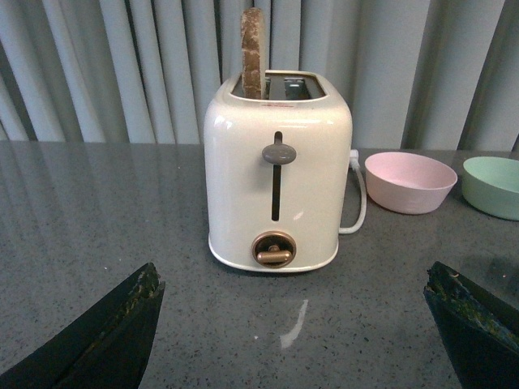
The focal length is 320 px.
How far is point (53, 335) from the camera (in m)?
0.256
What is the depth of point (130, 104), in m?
0.594
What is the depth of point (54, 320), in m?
0.267
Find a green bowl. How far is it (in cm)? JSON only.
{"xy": [501, 196], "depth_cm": 39.6}
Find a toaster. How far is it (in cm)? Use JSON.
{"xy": [276, 150], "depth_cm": 22.3}
